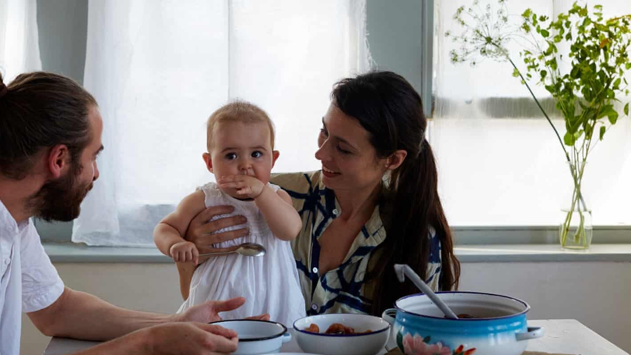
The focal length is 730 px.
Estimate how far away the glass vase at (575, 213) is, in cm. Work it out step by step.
Edge pixels: (575, 163), (575, 250)
Real span parallel to the image plane ≈ 34.4 cm
Span in pixels = 250 - 163 = 87 px
Distance from the camera = focal length × real span / span in pixels = 730 × 34.4 / 87 = 288.6 cm
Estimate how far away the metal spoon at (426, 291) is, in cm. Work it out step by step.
Edge pixels: (395, 264), (453, 319)
Real span parallel to the image plane ≈ 13.3 cm
Span in pixels = √((453 - 395)² + (319 - 264)²) = 80 px
Distance from the camera = focal length × real span / span in pixels = 730 × 13.3 / 80 = 121.4 cm
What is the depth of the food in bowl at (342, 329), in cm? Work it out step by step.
Edge pixels: (305, 328), (372, 330)
Real span parallel to the image plane ≈ 12.8 cm
Span in pixels = √((372 - 305)² + (330 - 328)²) = 67 px
Distance from the camera = focal length × real span / span in pixels = 730 × 12.8 / 67 = 139.5 cm
